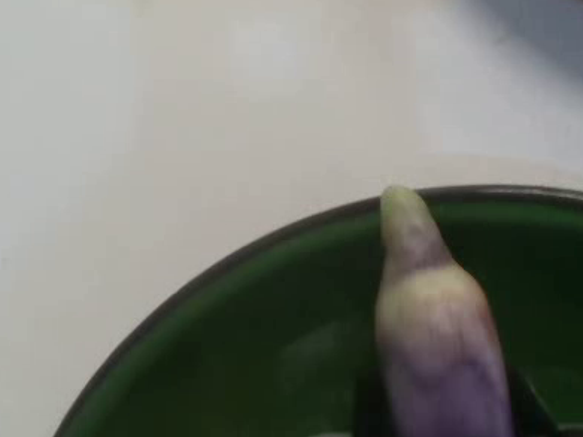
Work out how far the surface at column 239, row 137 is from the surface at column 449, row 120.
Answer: 6 centimetres
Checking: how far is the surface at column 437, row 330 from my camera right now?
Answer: 15 centimetres
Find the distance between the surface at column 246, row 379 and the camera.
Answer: 22 centimetres
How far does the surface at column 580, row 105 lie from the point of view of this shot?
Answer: 22 centimetres
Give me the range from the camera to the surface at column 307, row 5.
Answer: 25 centimetres
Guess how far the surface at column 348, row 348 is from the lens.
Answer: 22 centimetres
